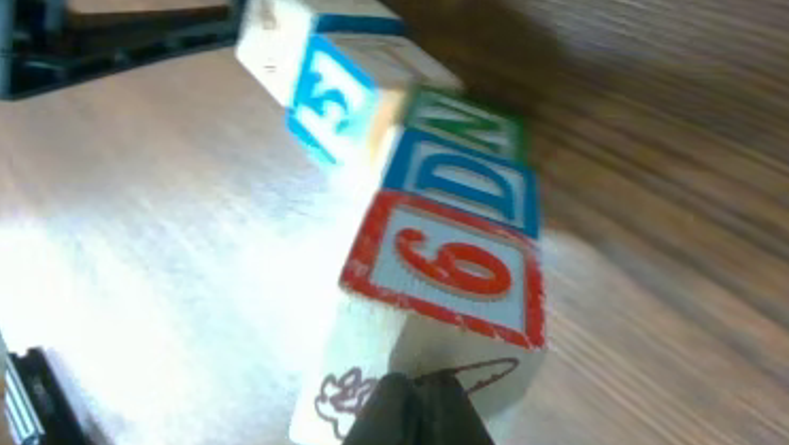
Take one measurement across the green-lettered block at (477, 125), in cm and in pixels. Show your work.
True size ≈ 2.8 cm
Edge pixels: (412, 104), (525, 141)
Size in the image = √((525 - 412)² + (141 - 104)²) = 119 px
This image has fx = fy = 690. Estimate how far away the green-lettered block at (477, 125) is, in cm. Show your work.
Distance = focal length · true size / size in the image = 690 · 2.8 / 119 = 16.2 cm
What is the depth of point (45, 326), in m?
0.507
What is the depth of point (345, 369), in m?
0.100
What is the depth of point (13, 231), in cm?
55.1
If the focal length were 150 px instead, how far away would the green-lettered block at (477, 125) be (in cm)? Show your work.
Distance = focal length · true size / size in the image = 150 · 2.8 / 119 = 3.5 cm
